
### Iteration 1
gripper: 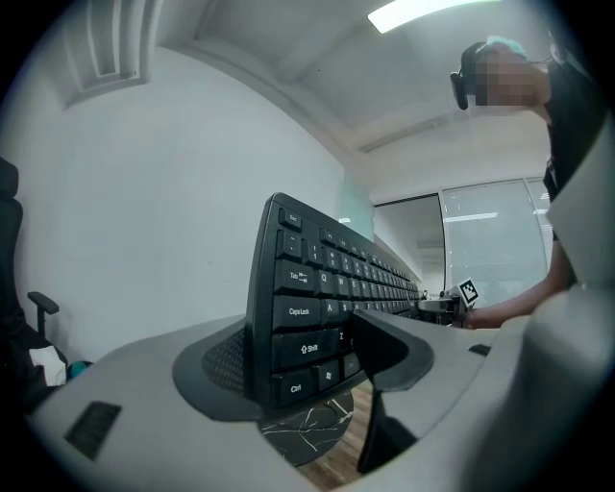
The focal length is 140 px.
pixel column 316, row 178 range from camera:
1.3 metres

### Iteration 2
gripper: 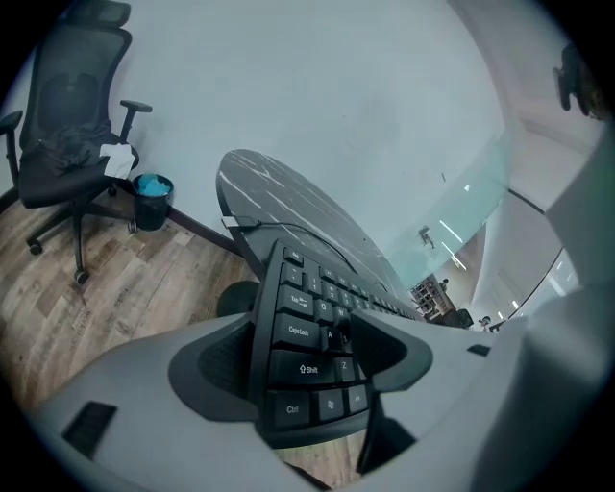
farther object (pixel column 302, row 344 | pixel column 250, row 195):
pixel column 250, row 195
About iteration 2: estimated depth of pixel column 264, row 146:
0.6 metres
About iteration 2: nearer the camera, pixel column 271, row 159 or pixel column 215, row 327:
pixel column 215, row 327
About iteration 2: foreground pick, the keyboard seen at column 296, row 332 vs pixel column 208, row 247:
the keyboard seen at column 296, row 332
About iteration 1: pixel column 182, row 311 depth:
0.6 metres
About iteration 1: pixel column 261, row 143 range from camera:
1.0 metres
